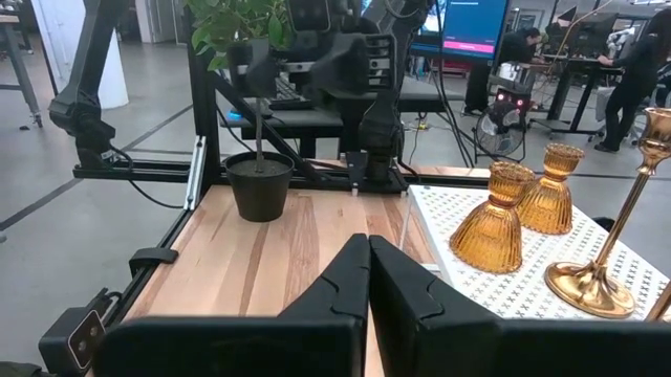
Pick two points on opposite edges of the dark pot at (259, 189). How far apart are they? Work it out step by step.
Real span: about 9.4 cm
Edge pixels: (232, 186), (287, 186)
Span in pixels = 287 - 232 = 55 px
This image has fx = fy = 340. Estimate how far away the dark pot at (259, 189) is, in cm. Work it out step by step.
Depth = focal length * real span / span in pixels = 340 * 9.4 / 55 = 58.1 cm
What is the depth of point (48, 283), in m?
1.593
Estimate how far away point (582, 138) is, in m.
4.271
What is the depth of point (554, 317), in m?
0.262
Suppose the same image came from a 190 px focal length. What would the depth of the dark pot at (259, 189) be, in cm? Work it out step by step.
Depth = focal length * real span / span in pixels = 190 * 9.4 / 55 = 32.5 cm
